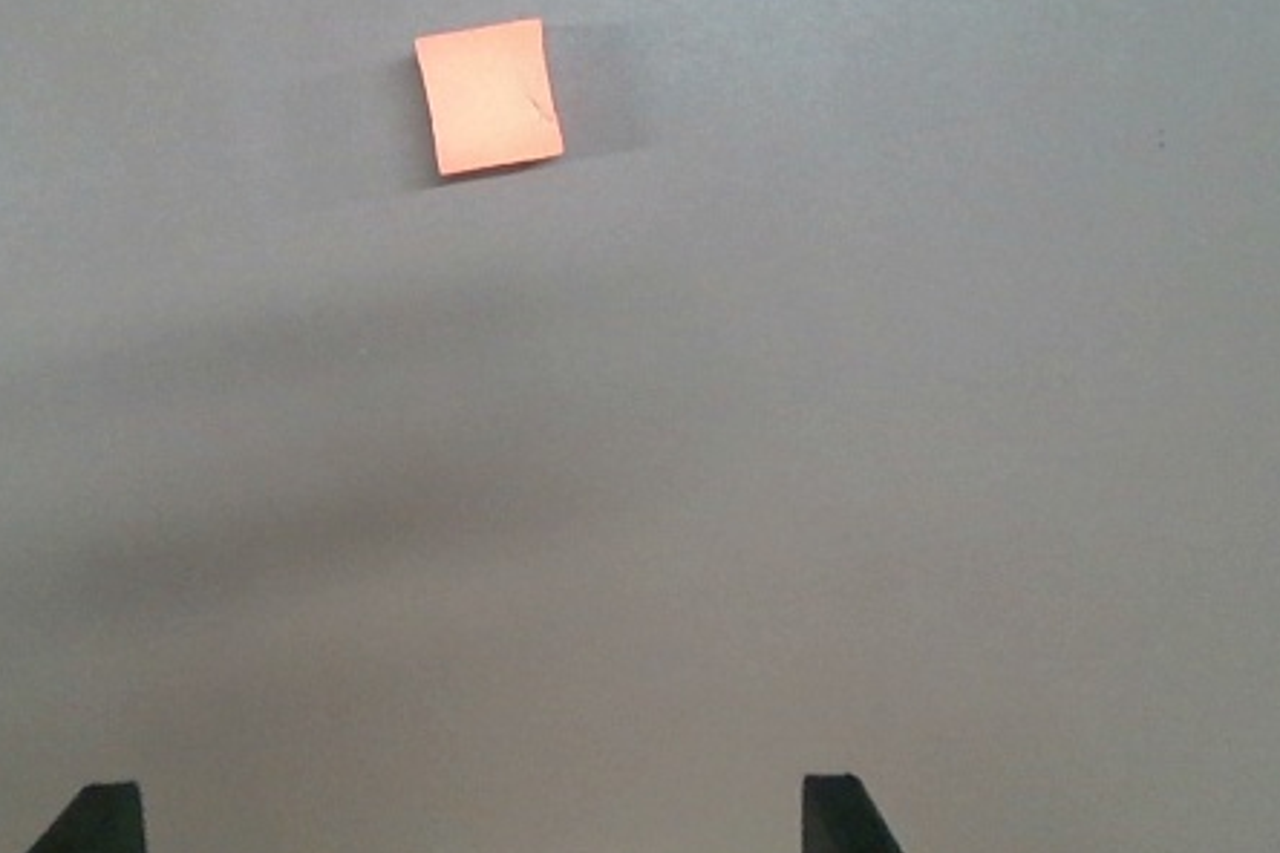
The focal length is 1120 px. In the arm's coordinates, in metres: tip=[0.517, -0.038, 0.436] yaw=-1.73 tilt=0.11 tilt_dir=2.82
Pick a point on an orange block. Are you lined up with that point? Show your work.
Orange block: at (488, 73)
Where the gripper would land: (534, 317)
Error right in the picture ~ -0.019 m
Error up in the picture ~ 0.123 m
Picture right, in the arm's axes = (cos(yaw), sin(yaw)) = (cos(-1.73), sin(-1.73)) = (-0.159, -0.987)
Picture up, in the arm's axes = (-sin(yaw), cos(yaw)) = (0.987, -0.159)
Move = error right * picture right + error up * picture up = -0.019 * (-0.159, -0.987) + 0.123 * (0.987, -0.159) = (0.124, -0.001) m
Goal = tip + move = (0.517, -0.038) + (0.124, -0.001) = (0.641, -0.039) m
Length of the move = sqrt(0.124**2 + (-0.001)**2) = 0.124 m
Lined up (within 0.02 m)? 0.124 >= 0.02, so no
